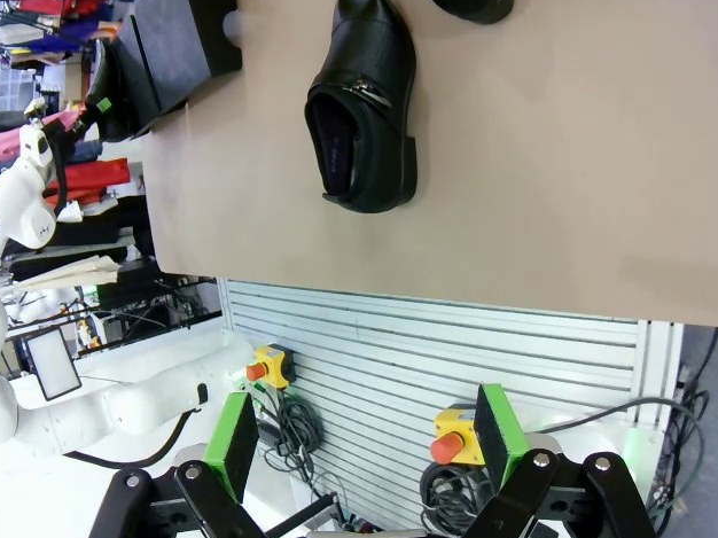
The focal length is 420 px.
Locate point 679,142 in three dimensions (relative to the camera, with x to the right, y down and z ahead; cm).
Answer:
(25.7, -10.3, 25.2)

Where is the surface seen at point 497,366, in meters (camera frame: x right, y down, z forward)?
(0.200, 0.140, 0.569)

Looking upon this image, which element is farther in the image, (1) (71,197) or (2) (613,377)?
(1) (71,197)

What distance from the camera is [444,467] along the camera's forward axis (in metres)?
0.644

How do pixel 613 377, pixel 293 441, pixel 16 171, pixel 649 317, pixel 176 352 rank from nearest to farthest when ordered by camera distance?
pixel 649 317 → pixel 613 377 → pixel 16 171 → pixel 293 441 → pixel 176 352

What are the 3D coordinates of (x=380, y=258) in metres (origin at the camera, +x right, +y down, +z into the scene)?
(0.025, -0.012, 0.500)

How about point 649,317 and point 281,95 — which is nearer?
point 649,317

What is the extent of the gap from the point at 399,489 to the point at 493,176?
0.672 m

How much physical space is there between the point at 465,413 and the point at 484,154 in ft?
1.254

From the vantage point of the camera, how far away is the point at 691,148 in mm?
246

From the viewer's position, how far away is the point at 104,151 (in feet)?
5.957

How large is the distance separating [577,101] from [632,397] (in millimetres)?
367

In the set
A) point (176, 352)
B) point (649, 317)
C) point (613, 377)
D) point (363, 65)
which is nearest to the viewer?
point (649, 317)

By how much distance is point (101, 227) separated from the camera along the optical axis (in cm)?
173.3

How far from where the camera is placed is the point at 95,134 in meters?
1.801

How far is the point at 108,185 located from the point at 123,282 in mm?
1137

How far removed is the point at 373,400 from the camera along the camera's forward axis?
30.19 inches

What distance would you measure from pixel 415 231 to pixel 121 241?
1.853 metres

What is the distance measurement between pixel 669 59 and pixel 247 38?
0.594 meters

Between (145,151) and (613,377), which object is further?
(145,151)

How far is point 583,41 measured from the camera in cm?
28.5

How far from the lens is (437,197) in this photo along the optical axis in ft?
1.401

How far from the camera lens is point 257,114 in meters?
0.609
